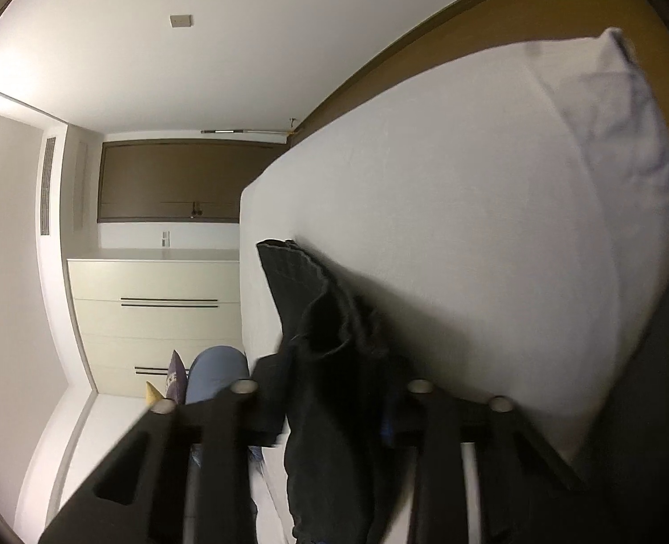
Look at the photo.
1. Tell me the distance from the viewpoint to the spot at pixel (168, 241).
1.94 meters
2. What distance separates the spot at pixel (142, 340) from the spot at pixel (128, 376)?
0.46 meters
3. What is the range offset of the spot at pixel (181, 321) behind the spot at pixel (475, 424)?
1.81 meters
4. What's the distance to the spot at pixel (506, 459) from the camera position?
0.05 meters
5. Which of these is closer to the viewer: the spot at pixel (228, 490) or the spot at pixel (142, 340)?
the spot at pixel (228, 490)
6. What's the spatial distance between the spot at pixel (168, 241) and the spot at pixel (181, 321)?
0.65 meters
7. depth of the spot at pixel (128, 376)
1.82 meters
